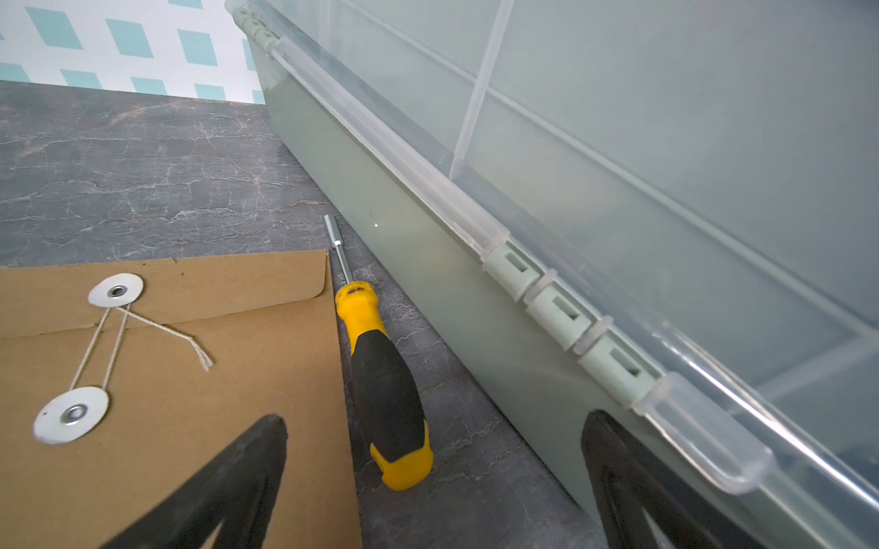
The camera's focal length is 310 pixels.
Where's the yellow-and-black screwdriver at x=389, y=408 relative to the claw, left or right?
Left.
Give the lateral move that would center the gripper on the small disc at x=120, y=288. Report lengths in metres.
0.192m left.
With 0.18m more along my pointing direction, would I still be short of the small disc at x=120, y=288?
No.
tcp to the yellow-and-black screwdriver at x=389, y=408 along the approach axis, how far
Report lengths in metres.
0.038m.
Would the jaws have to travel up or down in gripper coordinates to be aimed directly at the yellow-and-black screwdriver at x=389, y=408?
Down.
